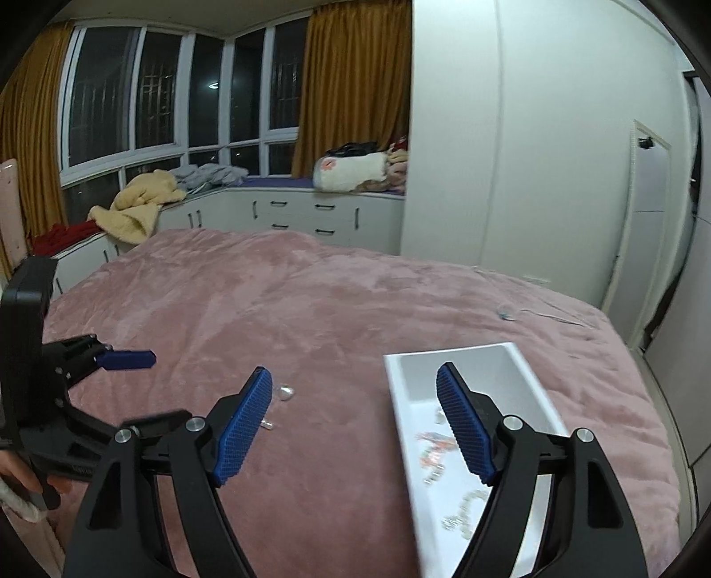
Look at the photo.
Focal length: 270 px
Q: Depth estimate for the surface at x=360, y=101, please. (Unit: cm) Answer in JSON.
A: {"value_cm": 171.2}
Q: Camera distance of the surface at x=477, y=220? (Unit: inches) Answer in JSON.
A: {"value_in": 44.2}
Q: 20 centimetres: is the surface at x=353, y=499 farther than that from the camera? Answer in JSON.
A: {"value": true}
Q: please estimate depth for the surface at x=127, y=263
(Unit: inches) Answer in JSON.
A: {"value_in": 28.7}
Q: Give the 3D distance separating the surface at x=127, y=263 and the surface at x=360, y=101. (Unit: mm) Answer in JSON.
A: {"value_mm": 1898}
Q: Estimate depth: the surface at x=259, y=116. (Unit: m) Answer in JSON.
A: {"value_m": 2.099}
